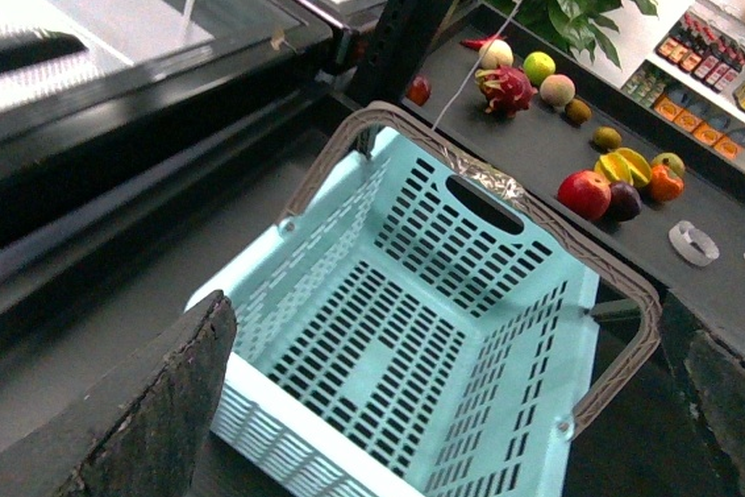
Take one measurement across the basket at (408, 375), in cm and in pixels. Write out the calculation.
True size ≈ 29.4 cm
Opposite edges: (265, 232), (566, 462)
Apparent size = √((566 − 265)² + (462 − 232)²) = 379 px
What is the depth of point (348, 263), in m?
0.70
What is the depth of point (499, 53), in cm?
127.4
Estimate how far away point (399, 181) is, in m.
0.66
